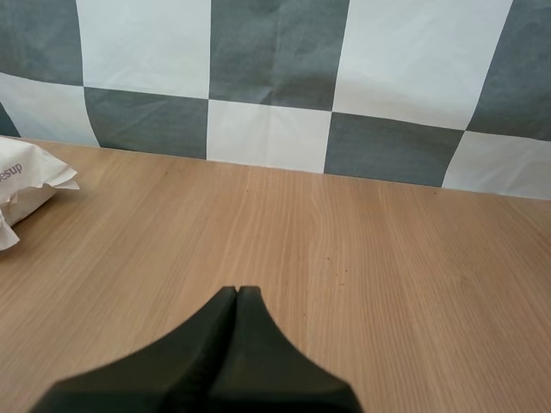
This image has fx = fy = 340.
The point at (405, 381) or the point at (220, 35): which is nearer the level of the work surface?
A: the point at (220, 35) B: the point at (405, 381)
B

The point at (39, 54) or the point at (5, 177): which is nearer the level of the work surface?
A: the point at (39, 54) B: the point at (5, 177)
B

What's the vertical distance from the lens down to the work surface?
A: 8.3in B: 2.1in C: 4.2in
A

